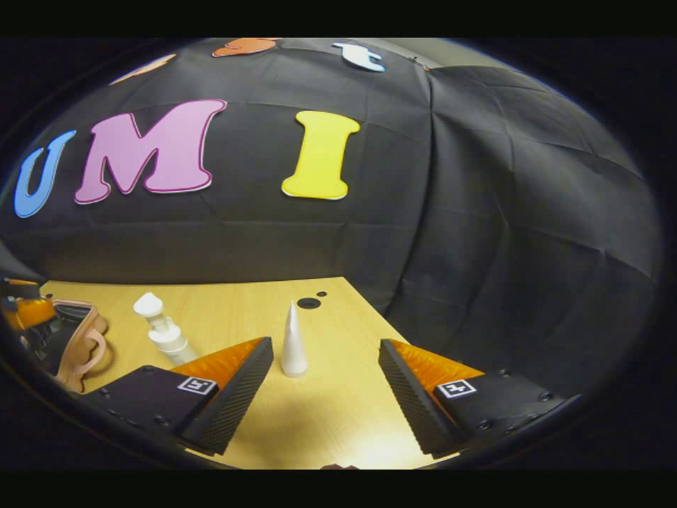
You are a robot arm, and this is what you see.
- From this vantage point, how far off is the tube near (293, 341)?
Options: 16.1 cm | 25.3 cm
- 25.3 cm
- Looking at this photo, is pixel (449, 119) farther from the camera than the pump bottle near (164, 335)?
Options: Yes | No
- Yes
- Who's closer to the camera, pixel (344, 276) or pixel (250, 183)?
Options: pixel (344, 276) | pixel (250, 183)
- pixel (250, 183)
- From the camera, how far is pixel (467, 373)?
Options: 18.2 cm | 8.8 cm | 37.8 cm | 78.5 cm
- 8.8 cm
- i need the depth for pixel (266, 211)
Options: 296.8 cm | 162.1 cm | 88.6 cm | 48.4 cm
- 48.4 cm
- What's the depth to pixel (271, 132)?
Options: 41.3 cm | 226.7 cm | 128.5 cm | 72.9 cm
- 41.3 cm
